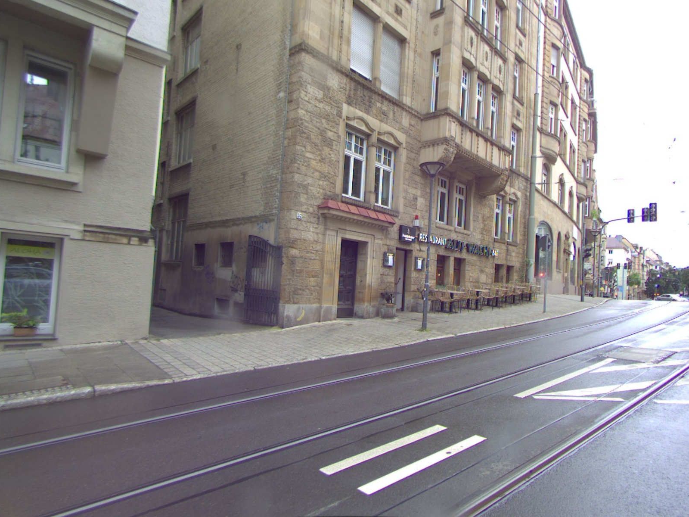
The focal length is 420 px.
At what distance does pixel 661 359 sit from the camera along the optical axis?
7.04 metres

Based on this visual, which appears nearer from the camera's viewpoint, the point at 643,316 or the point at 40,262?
the point at 40,262

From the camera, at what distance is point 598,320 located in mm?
12872

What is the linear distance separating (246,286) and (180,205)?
6884 mm

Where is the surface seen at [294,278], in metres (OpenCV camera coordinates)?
(-1.29, 0.49, 10.94)

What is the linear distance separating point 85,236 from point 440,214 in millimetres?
12655

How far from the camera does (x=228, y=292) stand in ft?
41.8

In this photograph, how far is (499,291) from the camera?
1712cm

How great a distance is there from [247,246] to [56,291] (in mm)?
5074

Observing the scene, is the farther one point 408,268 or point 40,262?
point 408,268

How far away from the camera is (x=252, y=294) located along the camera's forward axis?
11.6 metres

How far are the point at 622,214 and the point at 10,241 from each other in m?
35.2

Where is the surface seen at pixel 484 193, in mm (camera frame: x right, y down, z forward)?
(6285, -2792, 18927)

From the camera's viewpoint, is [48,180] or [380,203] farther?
[380,203]

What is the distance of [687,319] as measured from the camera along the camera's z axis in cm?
1300

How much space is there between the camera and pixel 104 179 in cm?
809

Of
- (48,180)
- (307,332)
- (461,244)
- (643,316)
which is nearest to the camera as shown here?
(48,180)

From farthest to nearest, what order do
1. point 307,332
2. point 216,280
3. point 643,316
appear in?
1. point 643,316
2. point 216,280
3. point 307,332

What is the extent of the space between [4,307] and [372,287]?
8.89m

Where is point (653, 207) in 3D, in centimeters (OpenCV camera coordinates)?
(2211, -354, 2999)

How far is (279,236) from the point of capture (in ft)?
36.1

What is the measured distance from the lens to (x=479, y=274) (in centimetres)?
1870

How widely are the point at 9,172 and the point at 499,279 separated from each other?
55.8ft
